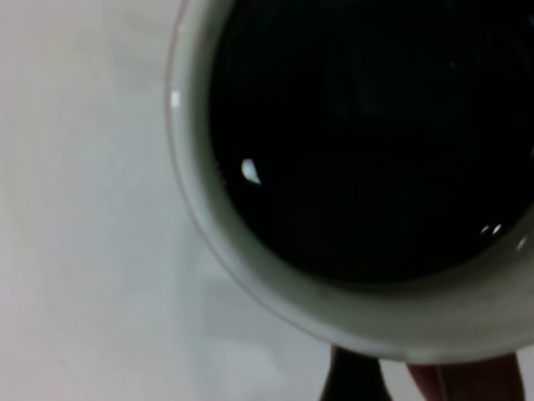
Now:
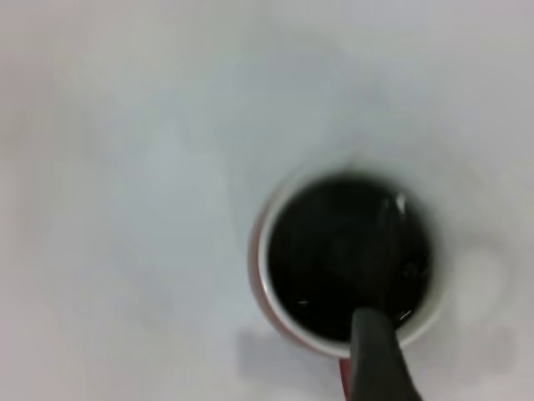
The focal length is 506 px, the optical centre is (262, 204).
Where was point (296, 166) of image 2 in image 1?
out of view
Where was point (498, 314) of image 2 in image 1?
out of view
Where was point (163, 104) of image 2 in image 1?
out of view
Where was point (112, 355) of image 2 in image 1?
out of view
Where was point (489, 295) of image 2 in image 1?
out of view
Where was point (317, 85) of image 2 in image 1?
out of view
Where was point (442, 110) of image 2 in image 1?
out of view
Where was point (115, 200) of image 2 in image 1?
out of view
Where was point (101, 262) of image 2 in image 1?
out of view
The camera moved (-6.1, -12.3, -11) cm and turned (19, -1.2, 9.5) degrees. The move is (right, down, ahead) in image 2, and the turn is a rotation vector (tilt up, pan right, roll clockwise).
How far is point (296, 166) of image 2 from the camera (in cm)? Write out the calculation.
Same point in image 1: out of view, so can't triangulate
Estimated depth ≈ 30.8 cm
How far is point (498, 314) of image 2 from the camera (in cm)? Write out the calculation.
Same point in image 1: out of view, so can't triangulate
Estimated depth ≈ 30.5 cm
